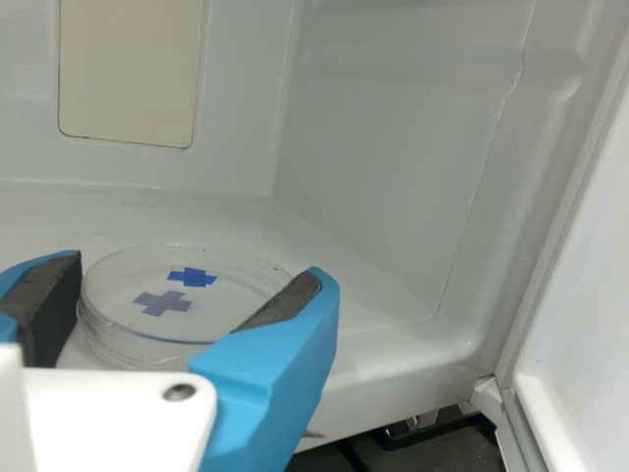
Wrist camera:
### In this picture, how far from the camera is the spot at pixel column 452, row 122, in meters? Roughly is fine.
It's 0.25 meters away.

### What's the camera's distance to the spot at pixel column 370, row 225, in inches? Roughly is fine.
12 inches.

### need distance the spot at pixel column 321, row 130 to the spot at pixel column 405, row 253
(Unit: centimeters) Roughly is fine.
approx 15 centimeters

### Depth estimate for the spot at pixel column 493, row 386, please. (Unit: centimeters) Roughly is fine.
24 centimeters or so.

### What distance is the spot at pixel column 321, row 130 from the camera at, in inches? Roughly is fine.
14 inches, roughly.

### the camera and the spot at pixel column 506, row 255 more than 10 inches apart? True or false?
False

